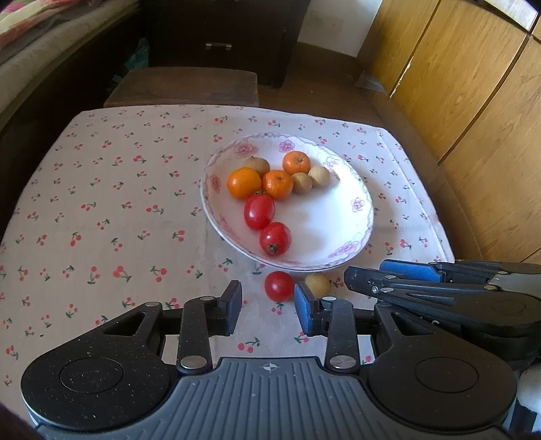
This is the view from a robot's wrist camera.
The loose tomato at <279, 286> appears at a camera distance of 8.4 inches.
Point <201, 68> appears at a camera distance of 17.3 inches.
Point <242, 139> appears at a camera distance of 11.4 inches.
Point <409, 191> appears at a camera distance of 13.8 inches.
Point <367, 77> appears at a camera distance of 42.2 inches.
